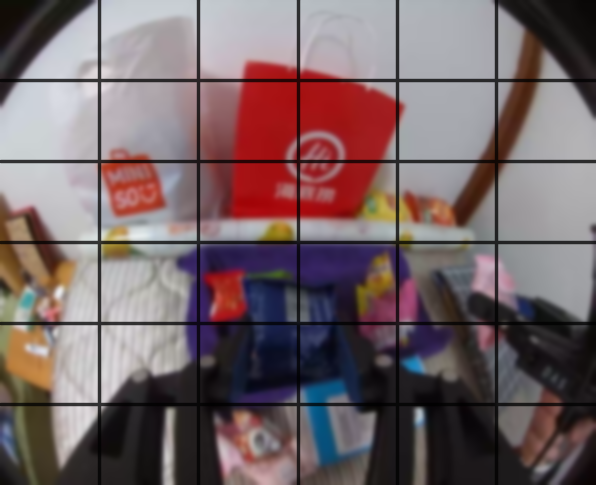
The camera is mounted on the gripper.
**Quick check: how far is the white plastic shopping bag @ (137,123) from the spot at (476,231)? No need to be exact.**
Roughly 88cm

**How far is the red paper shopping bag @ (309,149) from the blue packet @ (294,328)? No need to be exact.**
Roughly 26cm

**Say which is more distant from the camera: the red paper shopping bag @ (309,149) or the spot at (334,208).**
The spot at (334,208)

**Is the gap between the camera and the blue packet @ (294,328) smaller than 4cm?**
No

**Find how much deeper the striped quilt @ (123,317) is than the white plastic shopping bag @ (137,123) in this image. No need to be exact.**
Roughly 7cm

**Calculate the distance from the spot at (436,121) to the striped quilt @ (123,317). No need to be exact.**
Roughly 72cm

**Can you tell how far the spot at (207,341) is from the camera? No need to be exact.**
Roughly 23cm

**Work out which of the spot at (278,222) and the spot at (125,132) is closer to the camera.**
The spot at (125,132)

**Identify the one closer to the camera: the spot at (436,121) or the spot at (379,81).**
The spot at (379,81)

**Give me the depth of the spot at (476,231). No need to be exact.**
Roughly 58cm

